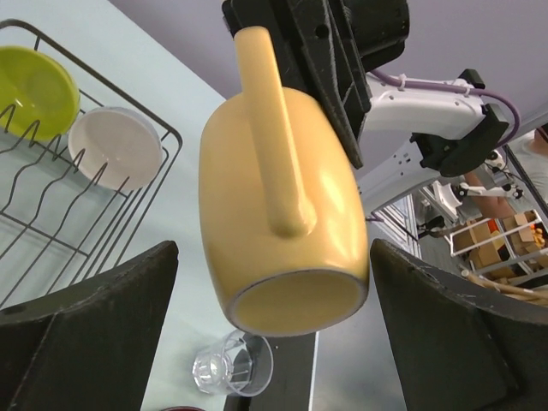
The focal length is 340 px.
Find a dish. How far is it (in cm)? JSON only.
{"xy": [37, 85], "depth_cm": 41.8}
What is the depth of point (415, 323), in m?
0.103
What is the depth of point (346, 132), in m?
0.170
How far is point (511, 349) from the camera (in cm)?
6.0
